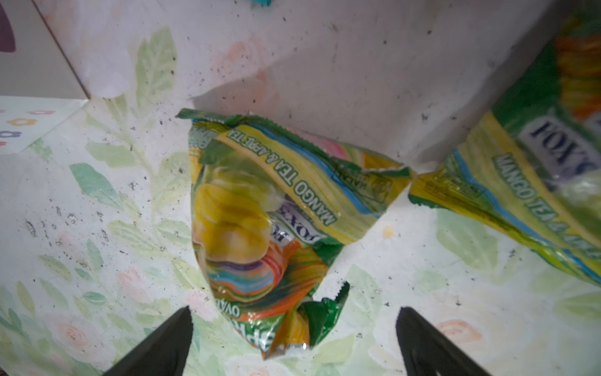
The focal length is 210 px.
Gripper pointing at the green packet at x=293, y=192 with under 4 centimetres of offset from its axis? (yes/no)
No

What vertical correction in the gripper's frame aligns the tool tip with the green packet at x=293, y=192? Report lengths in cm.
5.2 centimetres up

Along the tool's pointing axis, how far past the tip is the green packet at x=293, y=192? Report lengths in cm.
1.4 centimetres

